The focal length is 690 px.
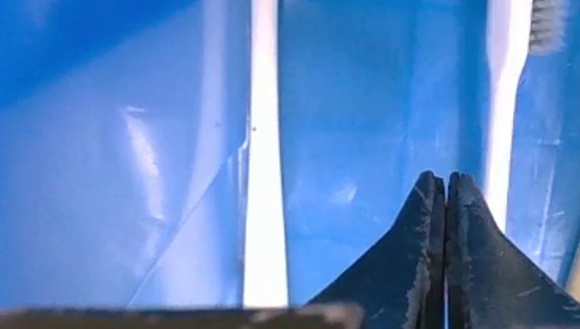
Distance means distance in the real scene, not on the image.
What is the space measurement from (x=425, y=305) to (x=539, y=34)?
0.108 metres

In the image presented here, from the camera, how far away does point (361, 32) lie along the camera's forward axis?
0.568 ft

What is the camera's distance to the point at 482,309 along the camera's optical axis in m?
0.077

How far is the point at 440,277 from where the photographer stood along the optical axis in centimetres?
9.7

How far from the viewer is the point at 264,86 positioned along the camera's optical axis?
0.580 ft

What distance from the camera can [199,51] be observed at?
0.519 feet

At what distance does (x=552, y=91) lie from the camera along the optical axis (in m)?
0.170

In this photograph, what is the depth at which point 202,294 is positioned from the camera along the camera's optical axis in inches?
7.24

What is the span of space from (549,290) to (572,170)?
106 mm

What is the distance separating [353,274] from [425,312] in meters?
0.017

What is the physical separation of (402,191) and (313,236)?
0.028 m

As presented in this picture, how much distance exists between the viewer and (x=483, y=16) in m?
0.165

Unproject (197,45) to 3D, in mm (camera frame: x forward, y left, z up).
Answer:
(156, 19, 26)

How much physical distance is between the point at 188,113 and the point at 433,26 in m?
0.063

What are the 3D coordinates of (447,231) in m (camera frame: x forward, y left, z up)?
(0.112, -0.026, -0.011)

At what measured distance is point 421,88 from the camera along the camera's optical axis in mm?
176

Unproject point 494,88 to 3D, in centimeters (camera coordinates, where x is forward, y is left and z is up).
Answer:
(16.6, -5.1, 1.9)
